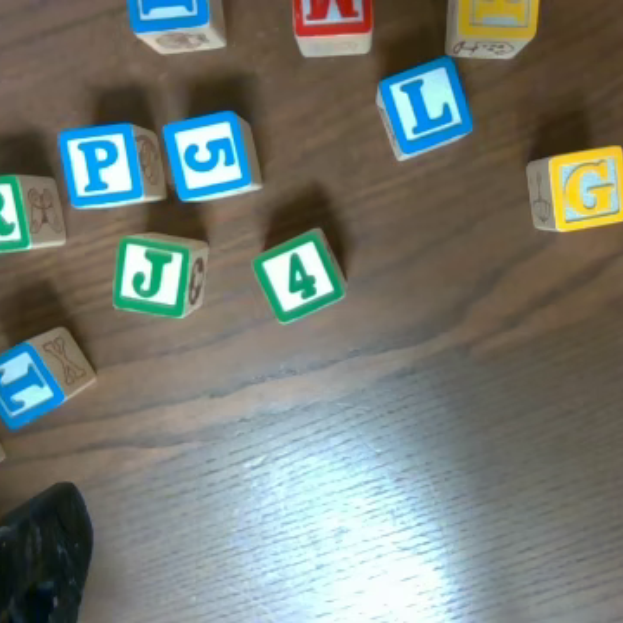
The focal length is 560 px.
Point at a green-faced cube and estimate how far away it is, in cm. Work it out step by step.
Pixel: (6, 208)
Opposite edges: (2, 177), (12, 251)
Size in the image = sqrt((12 - 2)**2 + (251 - 177)**2) = 75 px
Real size ~ 2.9 cm
Distance = focal length * real size / size in the image = 560 * 2.9 / 75 = 21.7 cm
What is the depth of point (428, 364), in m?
0.267
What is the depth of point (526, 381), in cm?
26.9
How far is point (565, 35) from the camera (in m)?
0.242
